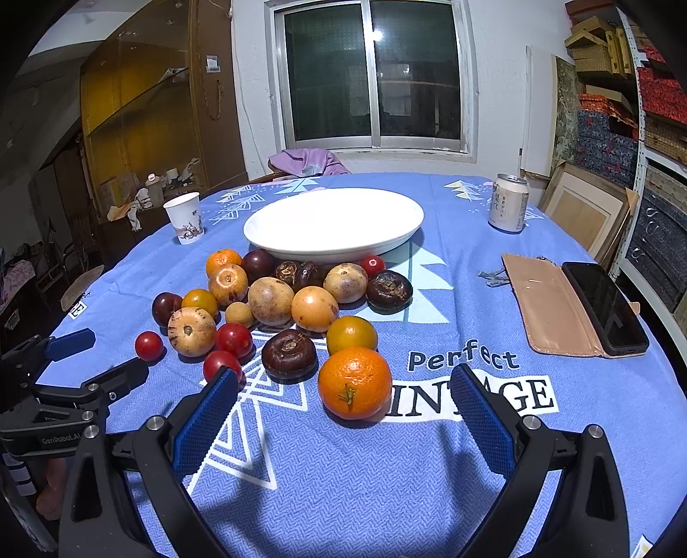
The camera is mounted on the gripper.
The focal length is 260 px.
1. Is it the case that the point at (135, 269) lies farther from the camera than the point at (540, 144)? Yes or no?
No
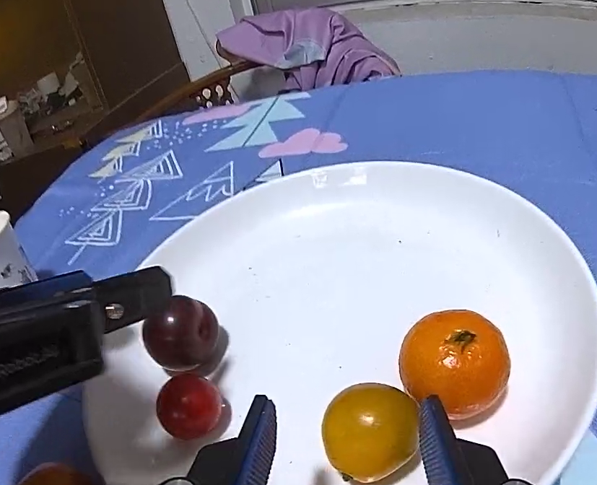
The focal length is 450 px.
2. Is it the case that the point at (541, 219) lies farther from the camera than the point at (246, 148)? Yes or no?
No
